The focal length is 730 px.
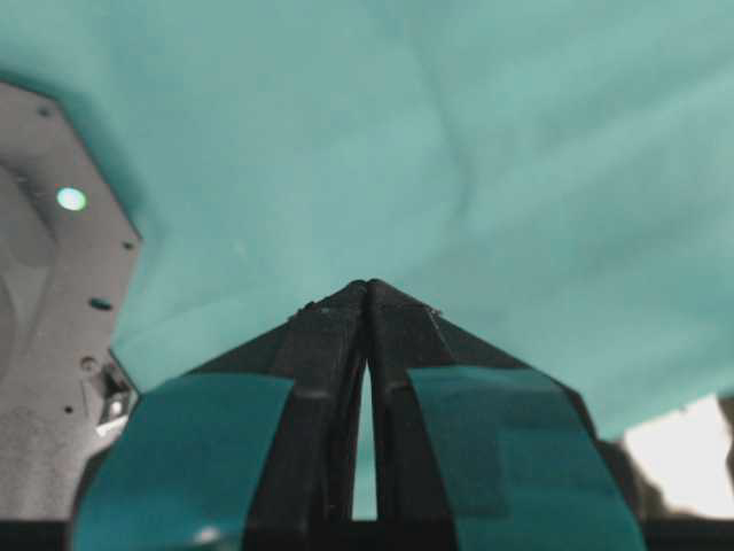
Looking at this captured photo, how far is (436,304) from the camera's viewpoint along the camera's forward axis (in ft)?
0.500

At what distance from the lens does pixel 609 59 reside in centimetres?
41.9

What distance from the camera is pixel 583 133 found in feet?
1.431

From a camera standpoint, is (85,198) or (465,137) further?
(465,137)

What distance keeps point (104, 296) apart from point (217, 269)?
0.213 ft

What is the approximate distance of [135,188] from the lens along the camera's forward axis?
402 millimetres

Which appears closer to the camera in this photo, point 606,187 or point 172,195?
point 172,195

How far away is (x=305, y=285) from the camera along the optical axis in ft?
1.468

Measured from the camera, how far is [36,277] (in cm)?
39.9

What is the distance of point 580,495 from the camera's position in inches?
3.52

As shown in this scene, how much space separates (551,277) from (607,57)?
0.140m

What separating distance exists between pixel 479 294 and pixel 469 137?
0.106 metres

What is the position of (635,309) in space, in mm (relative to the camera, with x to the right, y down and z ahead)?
(193, 27, 500)

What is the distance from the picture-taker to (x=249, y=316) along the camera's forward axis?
0.135m

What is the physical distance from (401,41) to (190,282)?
0.184 metres

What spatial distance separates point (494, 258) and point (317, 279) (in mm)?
114

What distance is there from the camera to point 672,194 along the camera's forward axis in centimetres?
46.6

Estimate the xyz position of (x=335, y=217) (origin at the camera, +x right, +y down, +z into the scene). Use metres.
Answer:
(-0.011, -0.031, 0.431)

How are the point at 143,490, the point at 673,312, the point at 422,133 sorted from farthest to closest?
the point at 673,312
the point at 422,133
the point at 143,490

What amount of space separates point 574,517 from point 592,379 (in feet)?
0.067

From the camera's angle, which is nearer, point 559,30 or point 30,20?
point 30,20

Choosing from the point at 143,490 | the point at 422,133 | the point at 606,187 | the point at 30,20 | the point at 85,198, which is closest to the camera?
the point at 143,490

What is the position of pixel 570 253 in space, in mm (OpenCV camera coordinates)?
(139, -11, 472)
